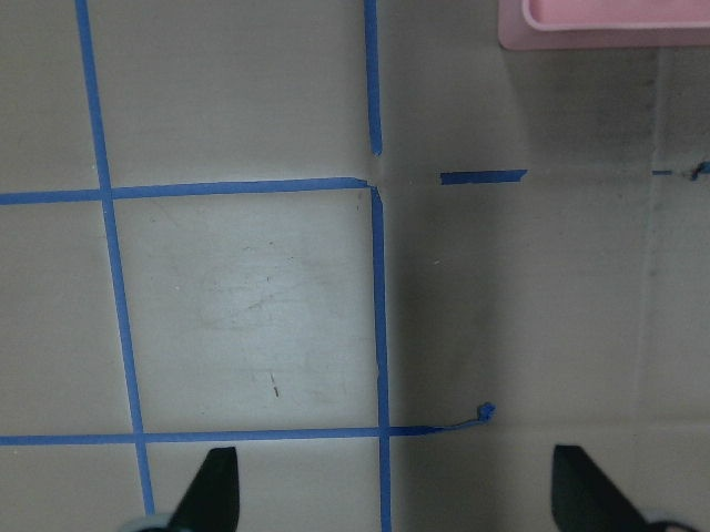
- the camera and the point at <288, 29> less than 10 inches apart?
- no
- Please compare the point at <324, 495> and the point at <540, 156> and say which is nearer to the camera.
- the point at <540, 156>
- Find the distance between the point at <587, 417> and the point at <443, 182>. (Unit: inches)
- 10 inches
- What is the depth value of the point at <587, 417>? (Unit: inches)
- 19 inches
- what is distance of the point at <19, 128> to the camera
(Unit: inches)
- 18 inches
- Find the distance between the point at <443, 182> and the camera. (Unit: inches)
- 18 inches
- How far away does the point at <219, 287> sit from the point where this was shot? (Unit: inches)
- 19 inches
